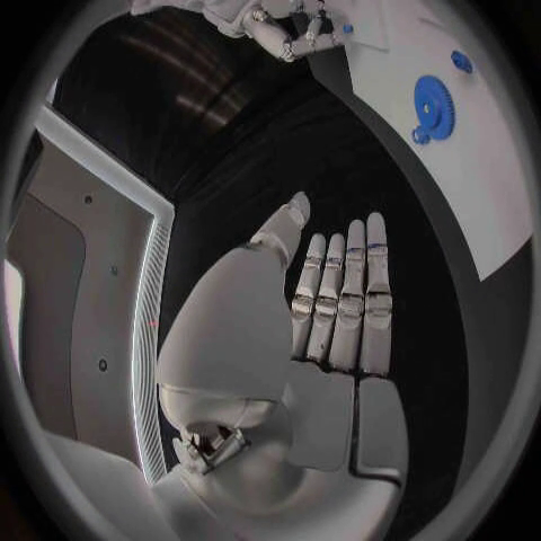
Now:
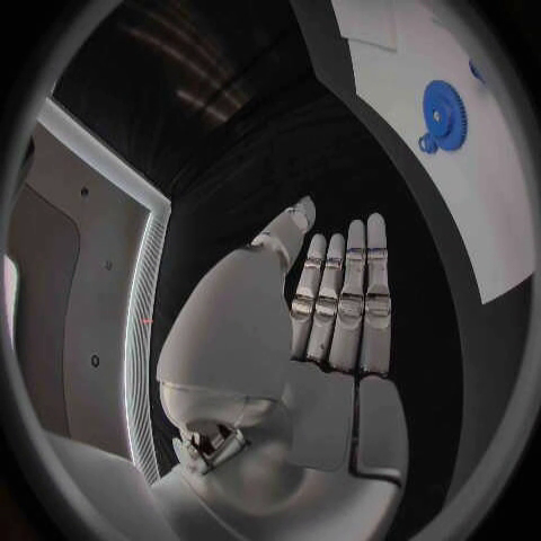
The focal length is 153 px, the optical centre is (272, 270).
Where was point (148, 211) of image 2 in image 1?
[151, 216]
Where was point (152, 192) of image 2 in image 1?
[155, 197]
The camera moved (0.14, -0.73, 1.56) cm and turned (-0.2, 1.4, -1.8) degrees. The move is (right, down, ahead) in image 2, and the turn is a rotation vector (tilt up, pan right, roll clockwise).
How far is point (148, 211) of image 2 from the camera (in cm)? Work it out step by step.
Match in image 1: (151, 216)
Lens distortion: too large to triangulate
Depth ≈ 126.6 cm
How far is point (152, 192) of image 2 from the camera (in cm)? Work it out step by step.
Match in image 1: (155, 197)
Lens distortion: too large to triangulate
Depth ≈ 127.8 cm
